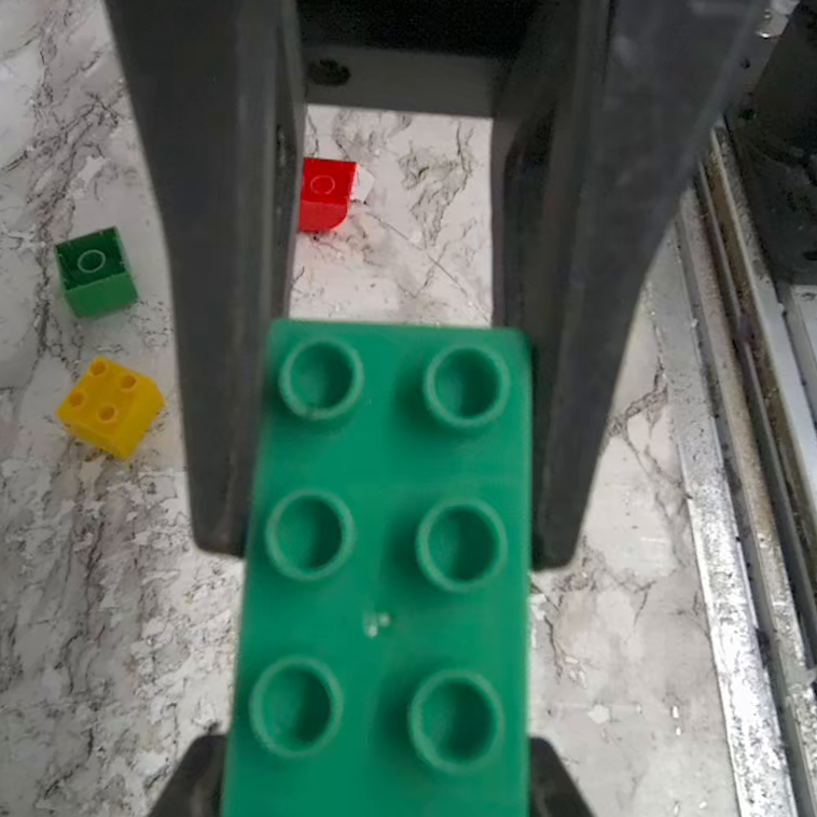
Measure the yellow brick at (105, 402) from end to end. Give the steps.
Actual size ≈ 3.5 cm
Edges: (77, 384), (146, 428)
Size in pixels = √((146 − 77)² + (428 − 384)²) = 82 px
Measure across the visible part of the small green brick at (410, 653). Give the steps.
Actual size ≈ 3.0 cm
Edges: (240, 645), (526, 659)
Size in pixels = √((526 − 240)² + (659 − 645)²) = 286 px
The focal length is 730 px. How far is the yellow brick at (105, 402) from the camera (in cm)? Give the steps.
Depth = focal length × actual size ÷ size in pixels = 730 × 3.5 ÷ 82 = 31.2 cm
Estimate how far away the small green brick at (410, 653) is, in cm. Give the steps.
Depth = focal length × actual size ÷ size in pixels = 730 × 3.0 ÷ 286 = 7.7 cm
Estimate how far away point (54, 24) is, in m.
0.485
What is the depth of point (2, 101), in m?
0.445
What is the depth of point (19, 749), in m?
0.264
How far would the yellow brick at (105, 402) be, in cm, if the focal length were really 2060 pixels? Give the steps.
Depth = focal length × actual size ÷ size in pixels = 2060 × 3.5 ÷ 82 = 87.9 cm
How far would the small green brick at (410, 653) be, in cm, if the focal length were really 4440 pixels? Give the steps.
Depth = focal length × actual size ÷ size in pixels = 4440 × 3.0 ÷ 286 = 46.6 cm
